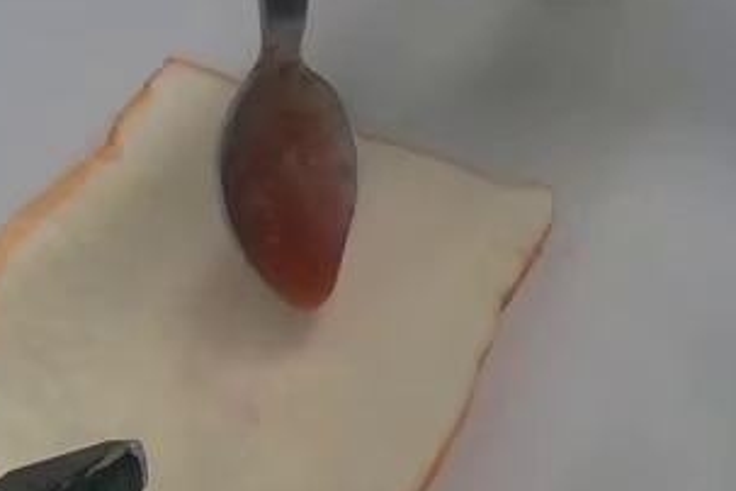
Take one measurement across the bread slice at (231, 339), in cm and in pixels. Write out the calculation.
Actual size: about 10.7 cm
Edges: (5, 226), (446, 447)
Size in the image = sqrt((446 - 5)^2 + (447 - 226)^2) = 493 px
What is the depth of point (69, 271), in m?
0.204
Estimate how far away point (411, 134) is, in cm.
26.3
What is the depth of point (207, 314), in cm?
20.3
